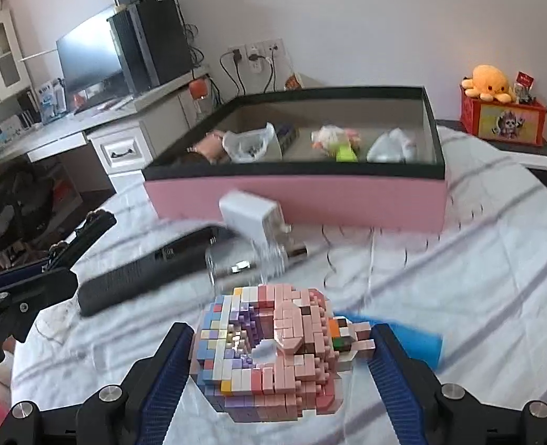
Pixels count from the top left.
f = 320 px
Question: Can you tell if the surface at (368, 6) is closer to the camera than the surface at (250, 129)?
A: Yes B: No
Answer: B

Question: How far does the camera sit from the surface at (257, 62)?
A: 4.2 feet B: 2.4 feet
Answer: A

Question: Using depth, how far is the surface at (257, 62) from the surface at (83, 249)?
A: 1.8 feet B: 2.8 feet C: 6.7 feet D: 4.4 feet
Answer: D

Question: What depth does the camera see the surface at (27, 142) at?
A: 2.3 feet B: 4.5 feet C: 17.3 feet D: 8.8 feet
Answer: B

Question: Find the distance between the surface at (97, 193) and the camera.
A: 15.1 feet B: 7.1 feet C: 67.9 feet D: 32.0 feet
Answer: B

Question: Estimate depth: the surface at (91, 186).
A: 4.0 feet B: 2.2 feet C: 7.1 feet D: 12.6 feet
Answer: C

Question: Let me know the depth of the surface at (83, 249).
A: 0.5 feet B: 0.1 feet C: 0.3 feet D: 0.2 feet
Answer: A

